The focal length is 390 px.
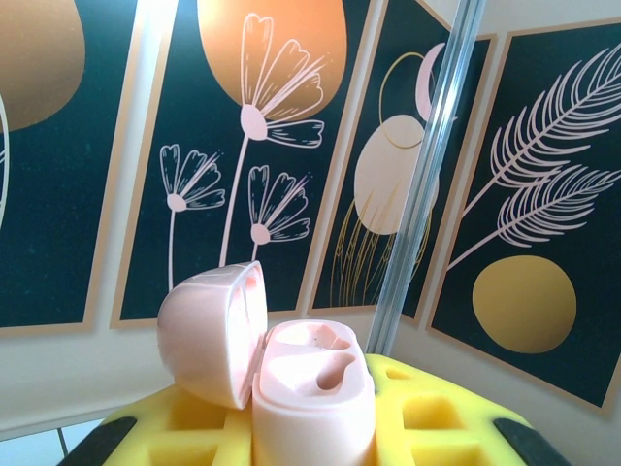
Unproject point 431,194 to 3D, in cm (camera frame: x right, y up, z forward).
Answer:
(26.9, 8.9, 84.2)

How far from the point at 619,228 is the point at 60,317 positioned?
811mm

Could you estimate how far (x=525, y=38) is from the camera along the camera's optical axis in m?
0.733

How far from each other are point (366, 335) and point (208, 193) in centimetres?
53.1

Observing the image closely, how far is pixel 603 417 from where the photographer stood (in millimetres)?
598

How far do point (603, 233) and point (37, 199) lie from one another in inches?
31.50

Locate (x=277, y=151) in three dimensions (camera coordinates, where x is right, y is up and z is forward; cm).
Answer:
(-4.9, 12.9, 59.6)

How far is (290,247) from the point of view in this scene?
0.665 metres

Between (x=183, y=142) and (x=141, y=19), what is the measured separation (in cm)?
14.3

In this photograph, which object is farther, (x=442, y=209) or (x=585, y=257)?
(x=442, y=209)

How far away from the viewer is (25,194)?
401mm

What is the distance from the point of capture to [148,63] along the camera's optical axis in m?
0.446

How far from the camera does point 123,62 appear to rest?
16.92 inches

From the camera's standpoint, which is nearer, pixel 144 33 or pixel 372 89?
pixel 144 33

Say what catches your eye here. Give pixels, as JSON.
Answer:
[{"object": "open charging case", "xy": [312, 398]}]

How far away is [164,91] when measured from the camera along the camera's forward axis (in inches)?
18.34

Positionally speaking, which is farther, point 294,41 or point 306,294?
point 306,294

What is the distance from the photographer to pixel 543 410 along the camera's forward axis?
654 mm
